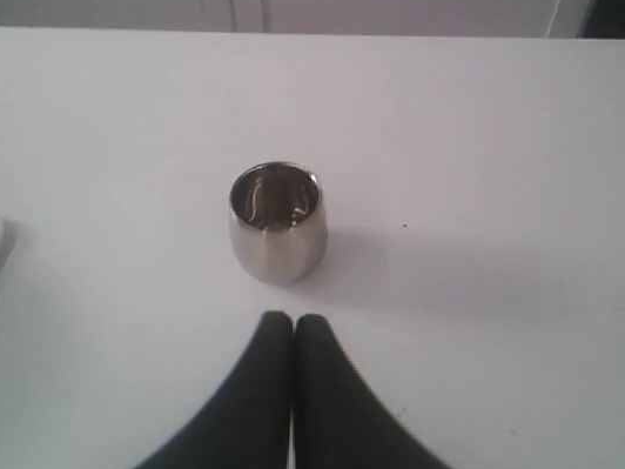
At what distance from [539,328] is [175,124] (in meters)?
0.39

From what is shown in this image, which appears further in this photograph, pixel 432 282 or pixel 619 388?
pixel 432 282

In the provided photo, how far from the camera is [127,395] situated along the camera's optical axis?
1.356ft

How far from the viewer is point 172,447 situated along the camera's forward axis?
71mm

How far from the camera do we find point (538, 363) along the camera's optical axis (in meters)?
0.41

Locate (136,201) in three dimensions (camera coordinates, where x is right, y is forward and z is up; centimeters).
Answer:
(-16.2, 52.8, 3.0)

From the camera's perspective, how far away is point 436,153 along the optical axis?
1.793 ft

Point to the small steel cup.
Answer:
(279, 223)

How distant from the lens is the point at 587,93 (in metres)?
0.59

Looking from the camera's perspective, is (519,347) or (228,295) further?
(228,295)

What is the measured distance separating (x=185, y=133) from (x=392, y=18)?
66.5cm

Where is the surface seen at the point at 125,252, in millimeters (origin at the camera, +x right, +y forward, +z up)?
(-160, 492, -15)

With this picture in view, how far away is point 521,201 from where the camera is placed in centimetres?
50.6

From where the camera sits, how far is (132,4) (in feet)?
3.76

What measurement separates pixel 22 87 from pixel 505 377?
58.0 cm

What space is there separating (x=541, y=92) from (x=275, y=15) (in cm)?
67.6

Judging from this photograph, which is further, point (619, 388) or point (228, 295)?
point (228, 295)

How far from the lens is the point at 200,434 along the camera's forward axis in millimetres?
75
